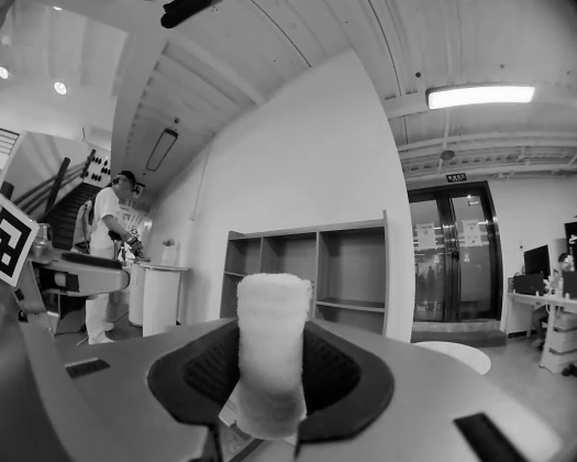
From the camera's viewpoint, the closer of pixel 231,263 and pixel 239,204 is pixel 231,263.
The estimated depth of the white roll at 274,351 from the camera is 86mm.
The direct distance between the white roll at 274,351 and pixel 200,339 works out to 45mm.
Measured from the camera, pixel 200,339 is 67mm away.
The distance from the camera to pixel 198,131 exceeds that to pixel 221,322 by 1833mm.
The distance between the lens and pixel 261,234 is 838mm.
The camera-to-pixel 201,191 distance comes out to 1750mm.
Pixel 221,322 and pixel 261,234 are 755mm apart.
